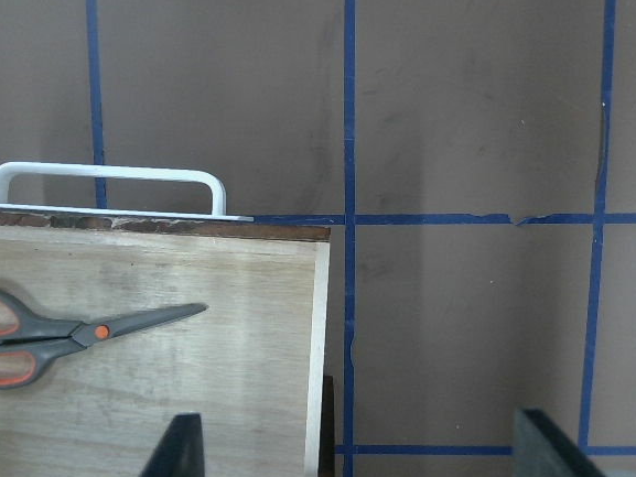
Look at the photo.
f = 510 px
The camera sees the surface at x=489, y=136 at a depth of 48 centimeters.
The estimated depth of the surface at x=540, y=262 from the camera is 49 centimeters.
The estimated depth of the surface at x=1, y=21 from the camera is 48 centimeters.
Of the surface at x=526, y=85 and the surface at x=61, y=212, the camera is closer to the surface at x=61, y=212.
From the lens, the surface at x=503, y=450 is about 52 centimeters away.
